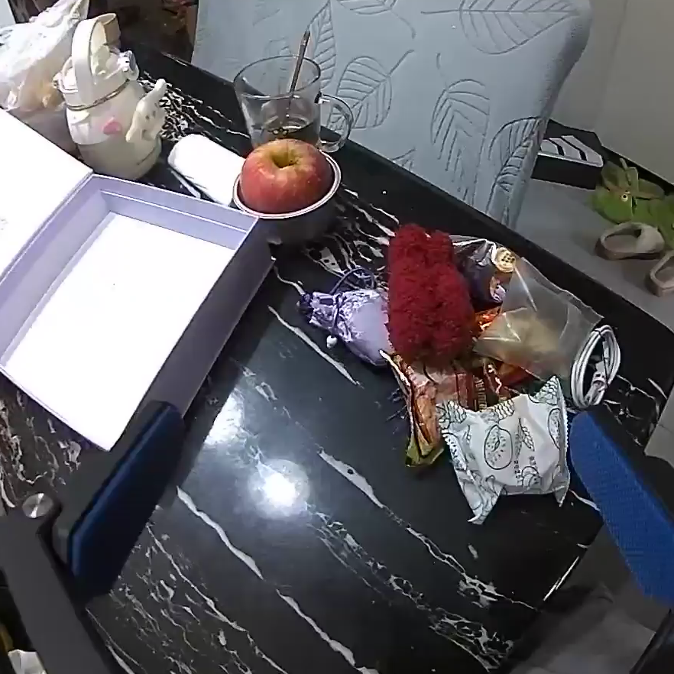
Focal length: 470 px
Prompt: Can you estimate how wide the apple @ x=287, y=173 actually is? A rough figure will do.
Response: 8 cm

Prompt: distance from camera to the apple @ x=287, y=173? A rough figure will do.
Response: 38 cm

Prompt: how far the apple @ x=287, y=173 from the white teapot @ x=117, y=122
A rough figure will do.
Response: 22 cm

